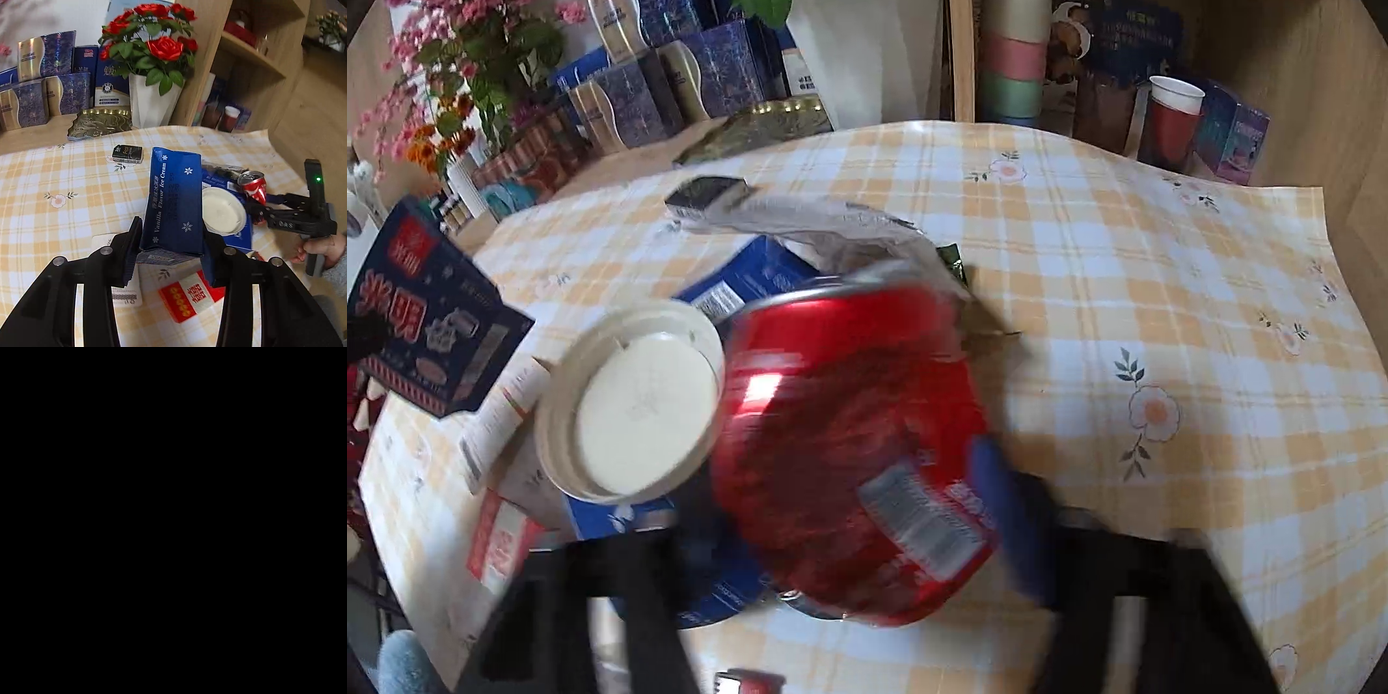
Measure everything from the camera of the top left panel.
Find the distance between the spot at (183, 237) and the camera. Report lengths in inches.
3.5 inches

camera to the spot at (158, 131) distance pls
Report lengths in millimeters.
480 millimeters

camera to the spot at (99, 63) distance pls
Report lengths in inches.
18.3 inches

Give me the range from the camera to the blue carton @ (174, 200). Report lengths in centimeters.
10.3 centimeters

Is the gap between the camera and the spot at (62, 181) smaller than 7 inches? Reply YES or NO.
NO

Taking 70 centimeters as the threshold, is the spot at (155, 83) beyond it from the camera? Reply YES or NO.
NO

